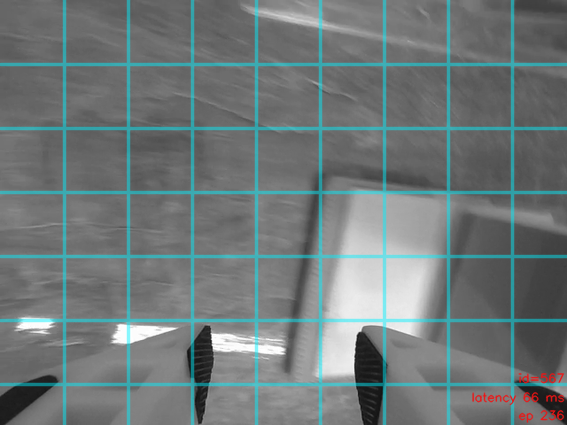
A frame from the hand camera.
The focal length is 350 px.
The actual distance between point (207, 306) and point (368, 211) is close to 0.084 meters.
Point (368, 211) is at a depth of 0.159 meters.
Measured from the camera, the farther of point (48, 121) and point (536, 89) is point (536, 89).
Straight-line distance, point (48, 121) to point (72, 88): 0.015 meters.
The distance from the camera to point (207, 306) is 0.155 meters.
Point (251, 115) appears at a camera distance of 0.145 meters.
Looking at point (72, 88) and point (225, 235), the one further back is point (225, 235).
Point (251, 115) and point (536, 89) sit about 0.160 meters from each other.
